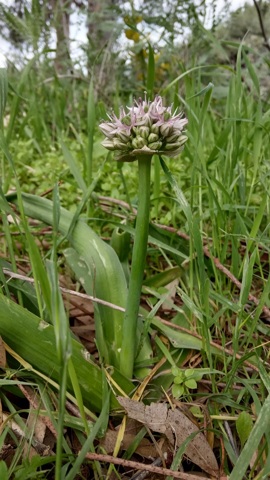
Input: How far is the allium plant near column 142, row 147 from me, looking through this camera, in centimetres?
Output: 18.8 centimetres
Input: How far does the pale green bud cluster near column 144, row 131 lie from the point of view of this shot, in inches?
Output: 7.4 inches
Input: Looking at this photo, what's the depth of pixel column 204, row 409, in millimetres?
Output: 210 millimetres
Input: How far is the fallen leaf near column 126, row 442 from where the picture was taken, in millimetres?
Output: 204 millimetres
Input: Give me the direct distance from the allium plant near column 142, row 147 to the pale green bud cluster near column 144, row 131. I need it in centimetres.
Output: 1.0 centimetres
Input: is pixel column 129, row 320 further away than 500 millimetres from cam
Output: No
